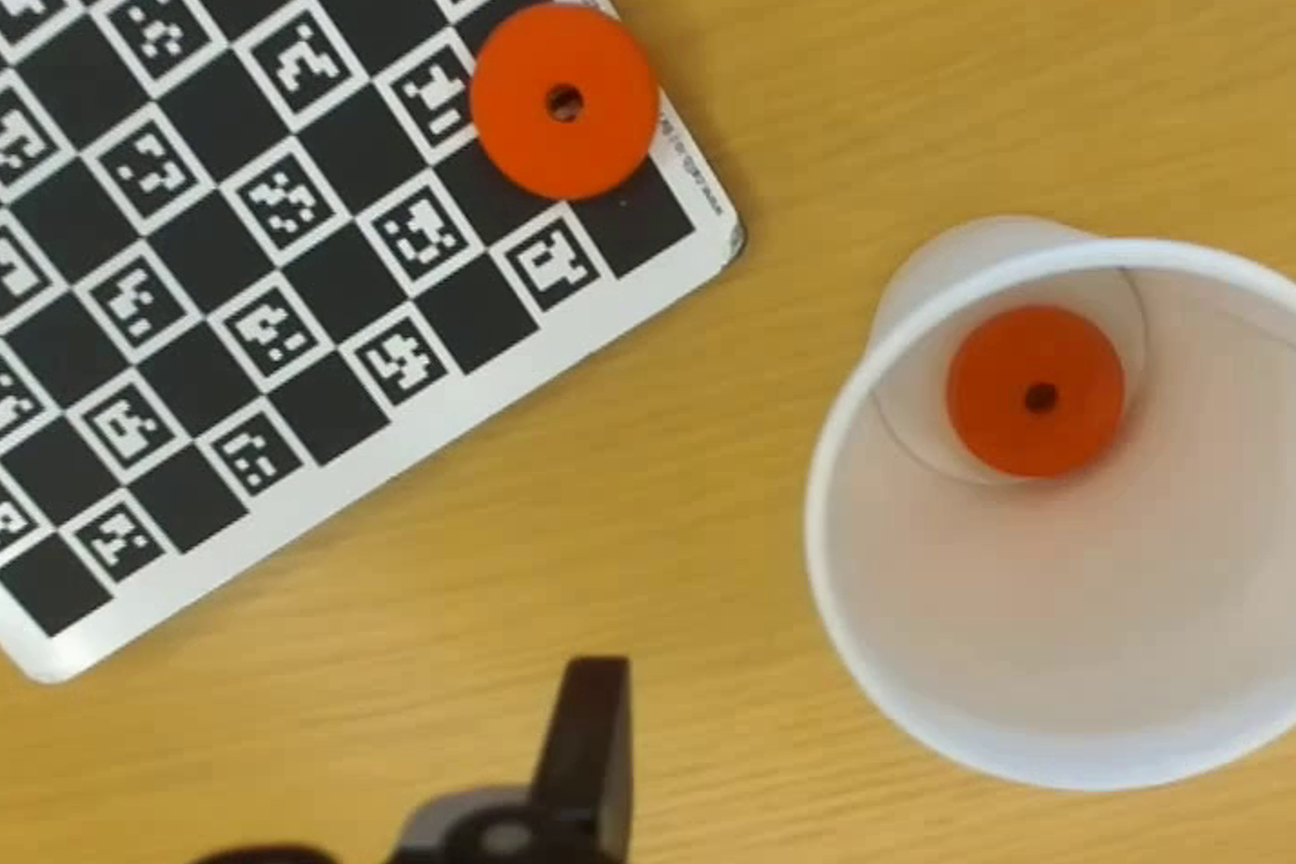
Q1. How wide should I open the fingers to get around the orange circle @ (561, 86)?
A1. Approximately 3.7 centimeters.

